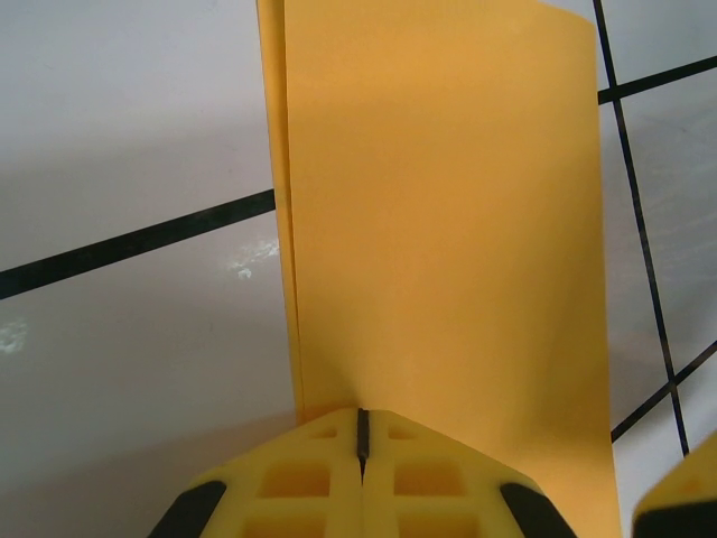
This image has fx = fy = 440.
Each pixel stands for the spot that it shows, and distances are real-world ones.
- Distance between the point at 531,80 and the point at 192,510 please
A rough figure will do. Say it as you would aloud.
- Twelve centimetres
- Distance between the point at 513,108 and the point at 560,472 please
A rough figure will do. Say it as you would aloud.
- Ten centimetres
- Distance between the point at 471,167 and the point at 267,178 please
A rough figure will do. Say it as you would aloud.
- Five centimetres
- Is distance camera to the point at 471,167 smaller than 5 centimetres?
- No
- Work out how far the point at 560,472 is from the camera's viewpoint. A rough figure will do. Say it as you would aloud.
- Thirteen centimetres
- Ranking the point at 513,108 and the point at 267,178 by distance from the camera, which comes out farther?
- The point at 513,108
